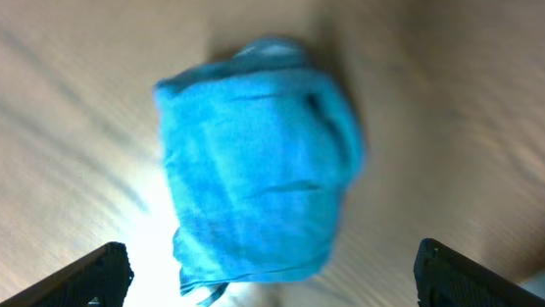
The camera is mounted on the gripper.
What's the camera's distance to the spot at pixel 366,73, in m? 0.265 meters
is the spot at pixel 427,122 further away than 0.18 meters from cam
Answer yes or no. yes
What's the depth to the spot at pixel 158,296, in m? 0.320 meters
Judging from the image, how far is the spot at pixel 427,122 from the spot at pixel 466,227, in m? 0.101 meters
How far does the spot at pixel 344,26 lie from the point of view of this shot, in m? 0.259 meters
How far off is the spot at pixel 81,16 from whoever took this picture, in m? 0.271 meters
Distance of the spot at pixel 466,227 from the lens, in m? 0.285 meters
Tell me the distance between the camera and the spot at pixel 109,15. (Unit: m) 0.269 meters
